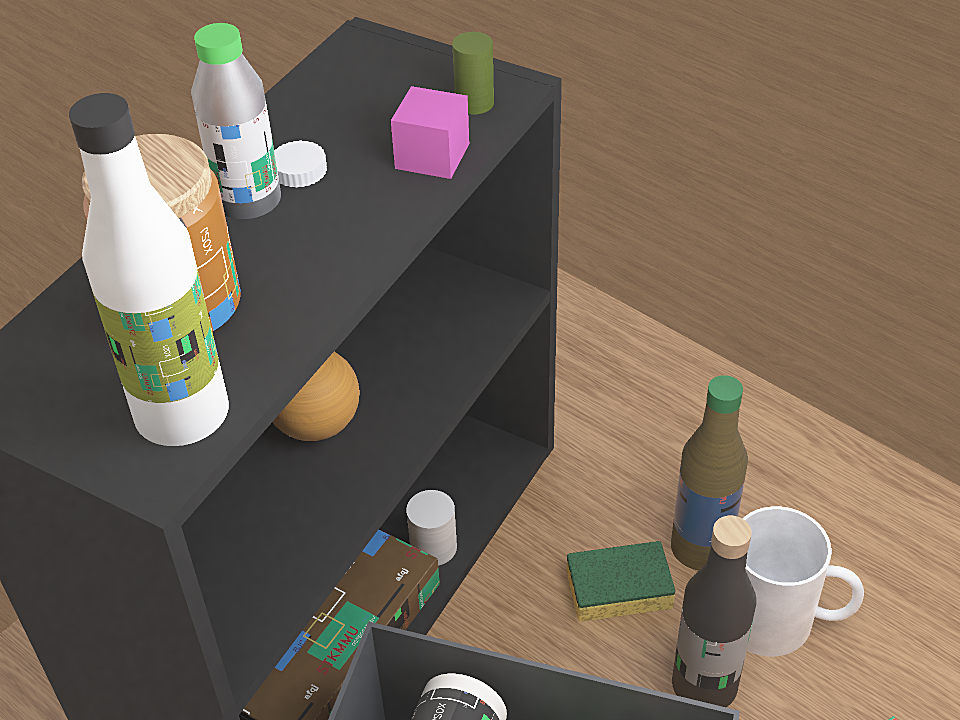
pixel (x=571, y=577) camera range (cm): 130
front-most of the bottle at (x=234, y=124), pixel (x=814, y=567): bottle at (x=234, y=124)
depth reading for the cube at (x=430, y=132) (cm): 99
